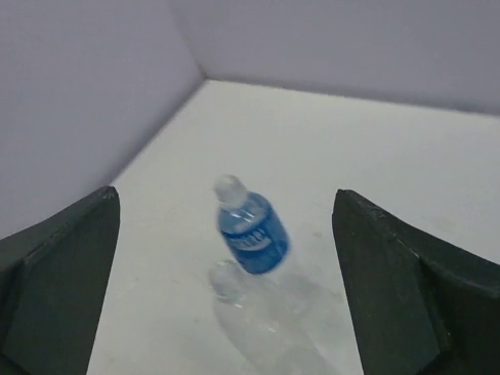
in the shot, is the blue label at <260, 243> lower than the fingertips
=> Yes.
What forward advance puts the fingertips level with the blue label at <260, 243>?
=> 13.0 centimeters from the fingertips.
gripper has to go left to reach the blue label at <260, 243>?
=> No.
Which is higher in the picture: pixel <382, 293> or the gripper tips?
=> The gripper tips are higher in the picture.
